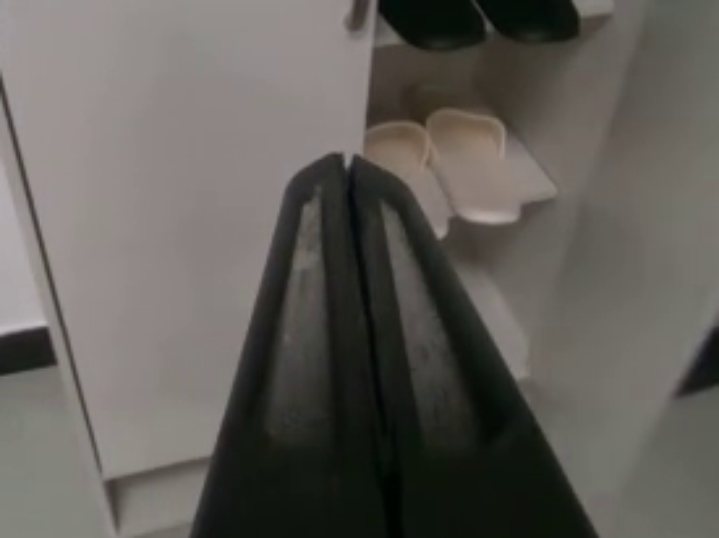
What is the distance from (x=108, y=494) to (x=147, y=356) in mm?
223

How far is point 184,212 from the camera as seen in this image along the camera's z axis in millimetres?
604

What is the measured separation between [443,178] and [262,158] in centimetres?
28.4

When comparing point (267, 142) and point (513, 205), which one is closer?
point (267, 142)

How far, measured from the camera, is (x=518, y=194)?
83.8cm

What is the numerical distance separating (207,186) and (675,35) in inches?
14.40

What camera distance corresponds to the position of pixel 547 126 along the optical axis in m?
0.844

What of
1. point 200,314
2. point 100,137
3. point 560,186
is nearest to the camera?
point 100,137

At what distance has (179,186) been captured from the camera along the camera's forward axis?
0.587 meters

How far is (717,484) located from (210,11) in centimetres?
87.2

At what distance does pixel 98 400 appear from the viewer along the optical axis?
71.8 centimetres

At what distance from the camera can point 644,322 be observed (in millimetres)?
805

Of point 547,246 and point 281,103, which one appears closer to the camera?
point 281,103

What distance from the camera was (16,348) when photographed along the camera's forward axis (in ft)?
3.354

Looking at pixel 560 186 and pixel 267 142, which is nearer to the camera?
pixel 267 142

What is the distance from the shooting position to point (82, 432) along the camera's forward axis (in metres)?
0.738

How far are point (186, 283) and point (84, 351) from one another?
0.100m

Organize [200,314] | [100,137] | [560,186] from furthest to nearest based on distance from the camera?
1. [560,186]
2. [200,314]
3. [100,137]

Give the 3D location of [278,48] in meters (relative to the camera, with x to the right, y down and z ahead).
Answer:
(-0.052, -0.140, 0.535)

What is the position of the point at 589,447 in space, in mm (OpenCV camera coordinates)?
(243, 190, 957)

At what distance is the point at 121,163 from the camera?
1.812ft

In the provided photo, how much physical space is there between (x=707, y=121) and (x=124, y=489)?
680 millimetres

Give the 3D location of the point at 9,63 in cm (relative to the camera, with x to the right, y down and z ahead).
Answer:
(-20.0, -11.7, 47.0)
